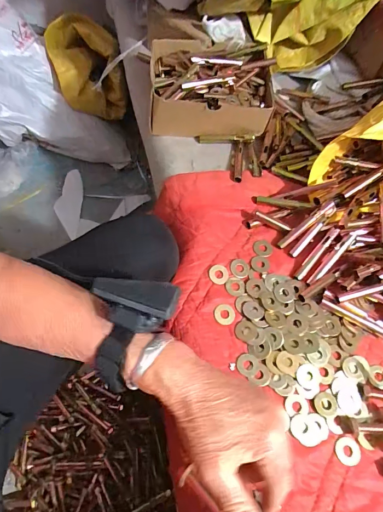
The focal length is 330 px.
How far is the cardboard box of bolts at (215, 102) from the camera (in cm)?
54.4
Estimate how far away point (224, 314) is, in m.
0.39
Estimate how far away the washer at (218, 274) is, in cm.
41.0
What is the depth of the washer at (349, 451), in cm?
33.5
